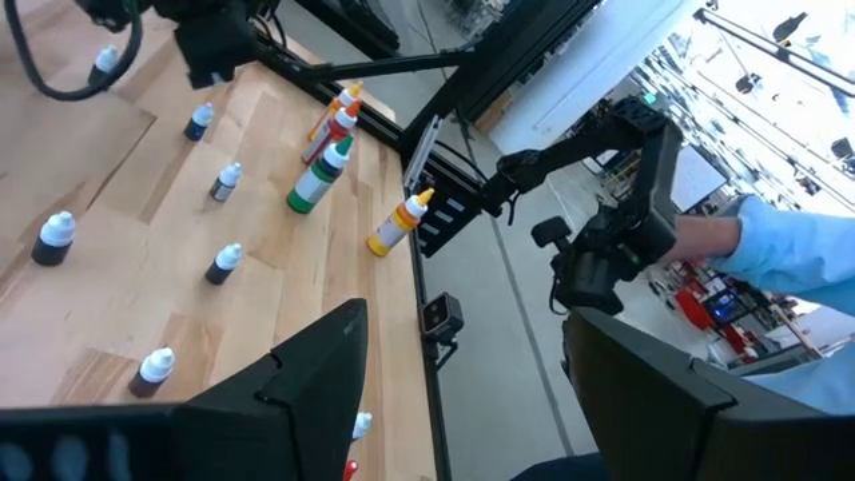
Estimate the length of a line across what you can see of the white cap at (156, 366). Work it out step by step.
Physical size: about 2.4 cm
Edge pixels: (144, 379), (171, 352)
Apparent size = sqrt((171 - 144)^2 + (379 - 352)^2) = 38 px
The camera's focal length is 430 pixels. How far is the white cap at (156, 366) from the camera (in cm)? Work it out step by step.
Distance = focal length * physical size / apparent size = 430 * 2.4 / 38 = 27.2 cm
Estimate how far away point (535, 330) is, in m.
2.406
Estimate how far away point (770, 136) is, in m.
4.013
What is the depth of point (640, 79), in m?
4.585
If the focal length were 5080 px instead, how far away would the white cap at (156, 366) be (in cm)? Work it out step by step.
Distance = focal length * physical size / apparent size = 5080 * 2.4 / 38 = 320.8 cm
